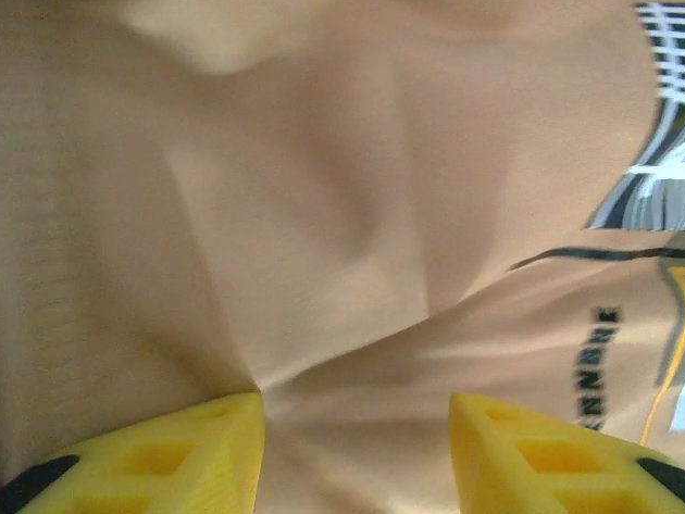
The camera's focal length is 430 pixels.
Question: If I'm looking through this camera, how far away is the point at (x=466, y=19)? Answer in a sentence.
Answer: The point at (x=466, y=19) is at a depth of 8.3cm.

Question: Find the depth of the point at (x=455, y=451). Answer in a sentence.
Answer: The camera depth at the point at (x=455, y=451) is 8.8cm.

Question: Camera-to-point at (x=126, y=427) range? Answer in a sentence.
Answer: The point at (x=126, y=427) appears at a camera distance of 7.5cm.

